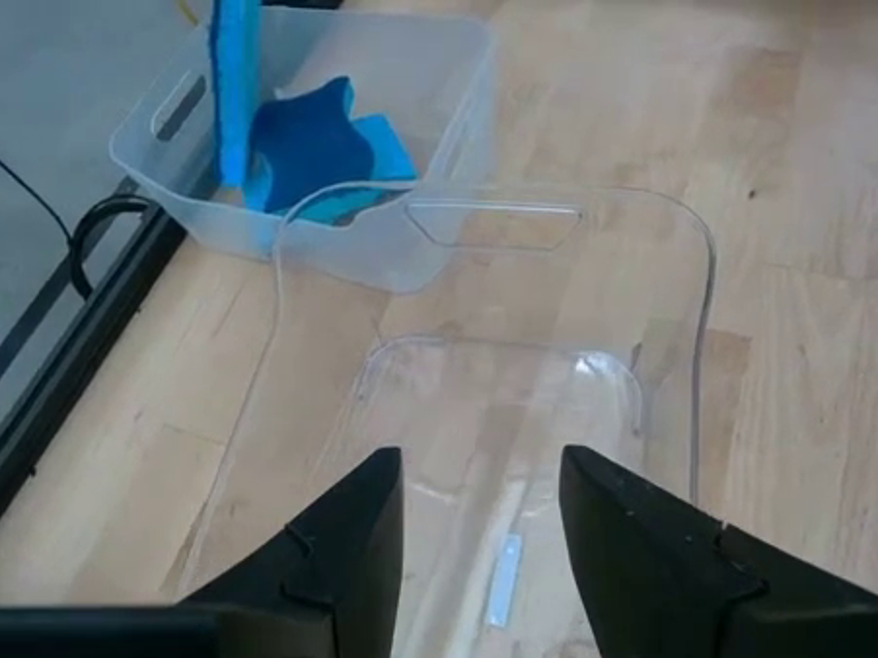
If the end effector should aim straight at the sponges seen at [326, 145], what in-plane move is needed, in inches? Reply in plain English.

The lateral and vertical move bringing the gripper in line with the sponges seen at [326, 145] is 2.5 inches to the left and 1.8 inches up.

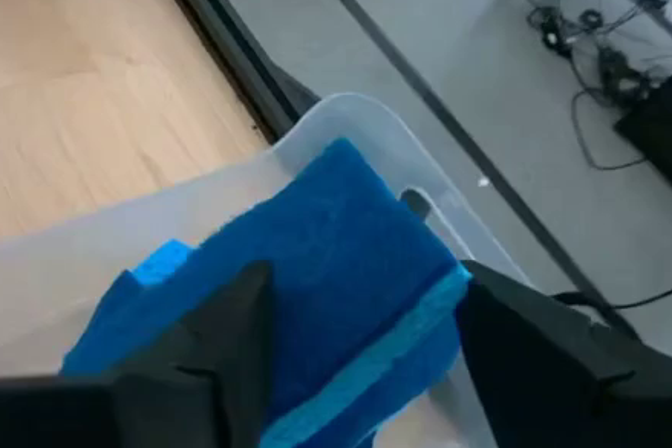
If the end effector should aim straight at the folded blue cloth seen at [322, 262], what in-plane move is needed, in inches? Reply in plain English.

The lateral and vertical move bringing the gripper in line with the folded blue cloth seen at [322, 262] is 0.4 inches to the left and 0.4 inches up.

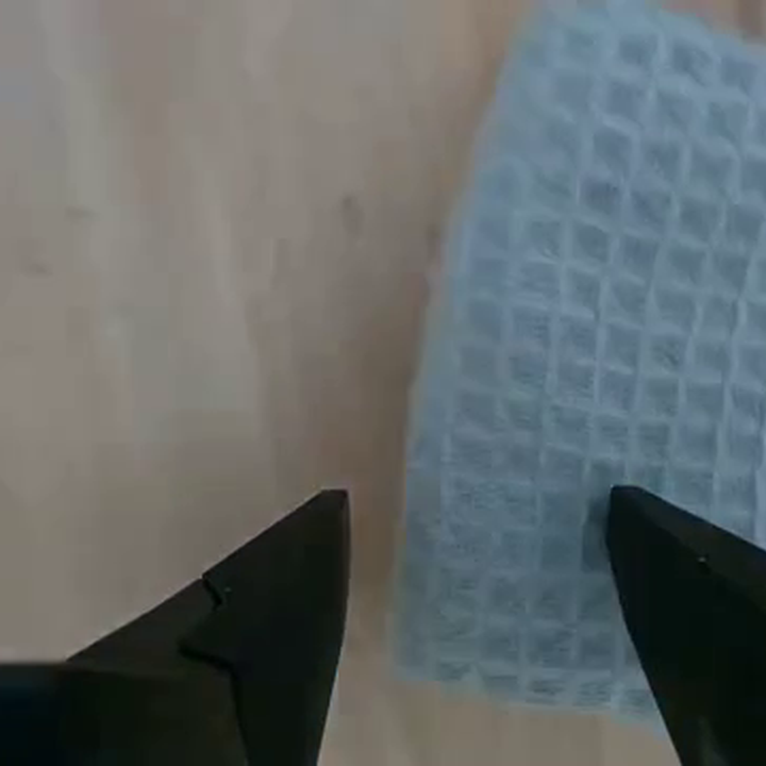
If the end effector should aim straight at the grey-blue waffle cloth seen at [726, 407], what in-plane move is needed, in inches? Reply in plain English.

The lateral and vertical move bringing the gripper in line with the grey-blue waffle cloth seen at [726, 407] is 1.6 inches to the right and 0.6 inches up.

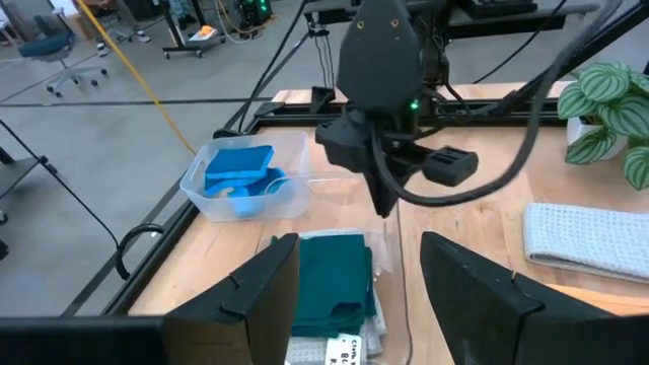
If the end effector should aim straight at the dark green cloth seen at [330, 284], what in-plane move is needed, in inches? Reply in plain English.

The lateral and vertical move bringing the gripper in line with the dark green cloth seen at [330, 284] is 0.3 inches to the left and 6.7 inches down.

